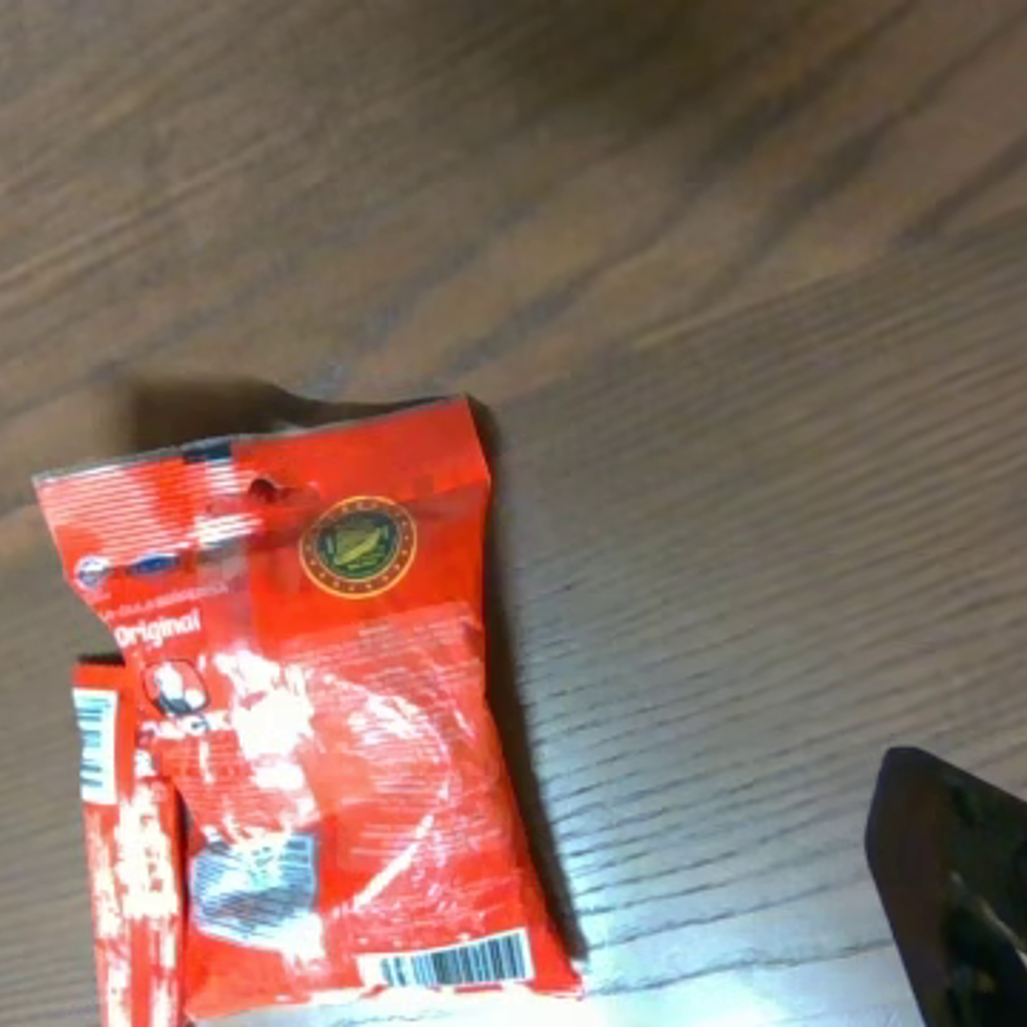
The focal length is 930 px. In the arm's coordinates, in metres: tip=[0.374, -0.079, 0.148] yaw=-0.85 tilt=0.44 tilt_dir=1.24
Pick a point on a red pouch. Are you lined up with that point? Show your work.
Red pouch: pixel (132, 800)
Where the gripper would land: (516, 612)
Error right in the picture ≈ -0.110 m
Error up in the picture ≈ -0.060 m
Picture right, in the arm's axes = (cos(yaw), sin(yaw)) = (cos(-0.85), sin(-0.85)) = (0.660, -0.751)
Picture up, in the arm's axes = (-sin(yaw), cos(yaw)) = (0.751, 0.660)
Move = error right × picture right + error up × picture up = -0.110 × (0.660, -0.751) + (-0.060) × (0.751, 0.660) = (-0.118, 0.043) m
Target = tip + move = (0.374, -0.079) + (-0.118, 0.043) = (0.256, -0.036) m
Length of the move = √((-0.118)² + 0.043²) = 0.126 m
Lined up (within 0.02 m)? 0.126 ≥ 0.02, so no
